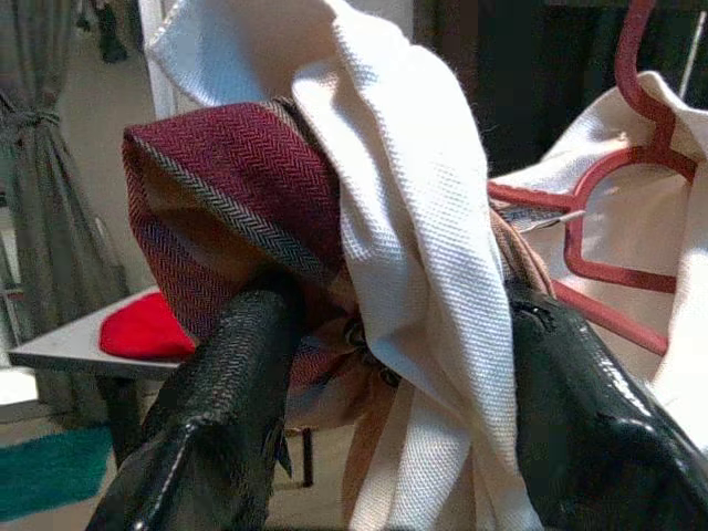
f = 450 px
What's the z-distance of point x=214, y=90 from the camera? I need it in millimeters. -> approx. 98 millimetres
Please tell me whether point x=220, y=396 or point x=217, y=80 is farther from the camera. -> point x=217, y=80
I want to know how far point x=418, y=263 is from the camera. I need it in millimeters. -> approx. 75 millimetres
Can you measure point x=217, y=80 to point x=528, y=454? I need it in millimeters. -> approx. 97 millimetres
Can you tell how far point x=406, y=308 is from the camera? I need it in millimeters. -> approx. 81 millimetres
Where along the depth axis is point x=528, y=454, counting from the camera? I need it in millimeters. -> approx. 73 millimetres
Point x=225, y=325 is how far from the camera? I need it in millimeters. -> approx. 77 millimetres
